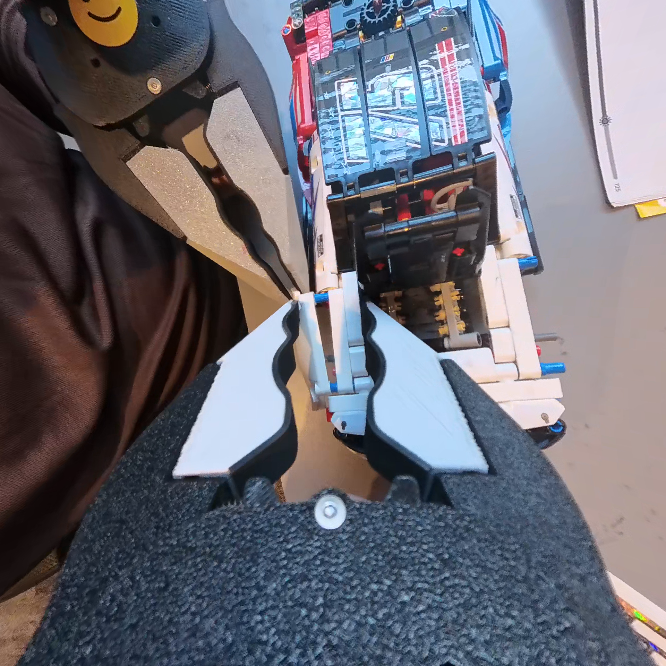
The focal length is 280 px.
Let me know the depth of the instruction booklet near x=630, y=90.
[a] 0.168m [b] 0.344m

[a] 0.168m

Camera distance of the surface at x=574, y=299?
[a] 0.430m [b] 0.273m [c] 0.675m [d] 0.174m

[d] 0.174m

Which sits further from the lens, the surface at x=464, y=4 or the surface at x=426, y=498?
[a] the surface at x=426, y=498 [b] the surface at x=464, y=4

[b] the surface at x=464, y=4

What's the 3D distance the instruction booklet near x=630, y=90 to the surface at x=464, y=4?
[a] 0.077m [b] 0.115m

[b] 0.115m

